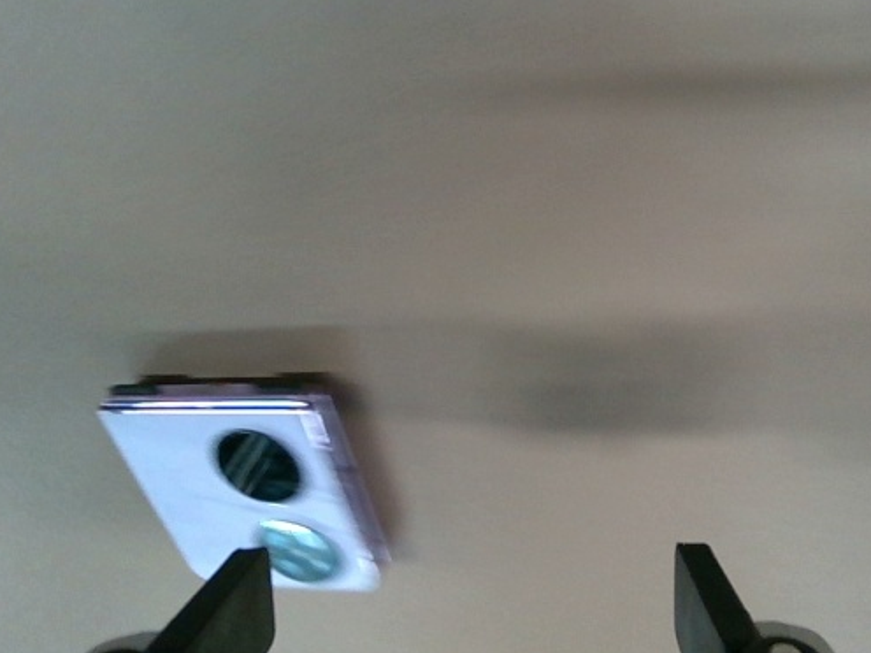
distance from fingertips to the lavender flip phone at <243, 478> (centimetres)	10
